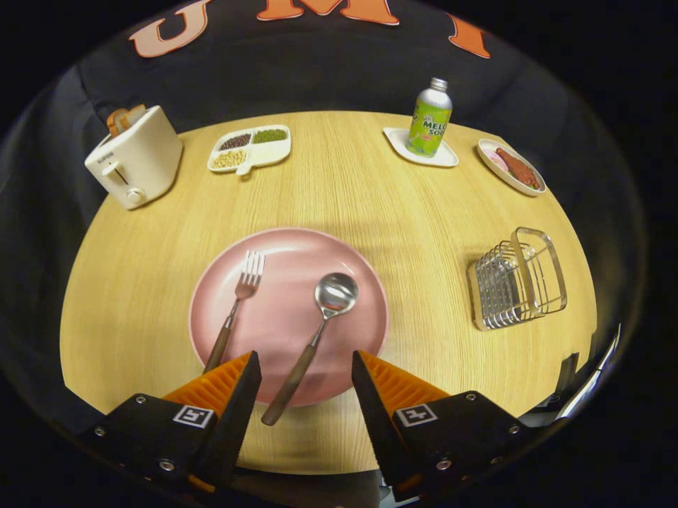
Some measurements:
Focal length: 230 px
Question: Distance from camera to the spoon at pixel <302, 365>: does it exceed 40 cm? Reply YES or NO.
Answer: NO

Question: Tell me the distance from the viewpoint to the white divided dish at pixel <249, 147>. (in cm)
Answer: 38.0

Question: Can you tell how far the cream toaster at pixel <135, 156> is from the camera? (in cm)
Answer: 22.9

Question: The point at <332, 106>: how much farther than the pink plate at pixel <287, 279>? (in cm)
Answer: 30.1

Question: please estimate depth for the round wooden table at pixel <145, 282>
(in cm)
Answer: 24.9

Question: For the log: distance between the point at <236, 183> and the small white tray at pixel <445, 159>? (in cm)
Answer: 40.0

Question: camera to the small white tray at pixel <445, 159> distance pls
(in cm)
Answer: 39.3

